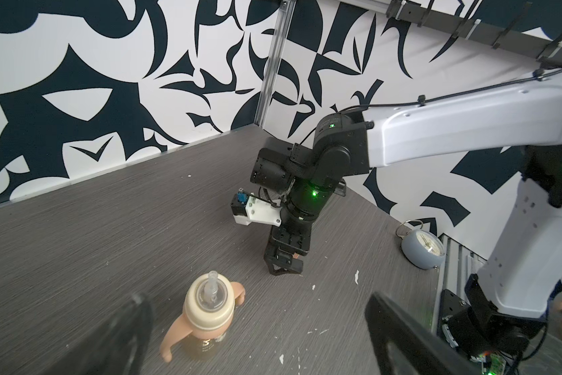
[INFO] jaw alignment to the peach handle at 181,329: 8.7 cm left, 17.7 cm down
[INFO] remaining gripper advance to the peach handle at 181,329: 9.6 cm
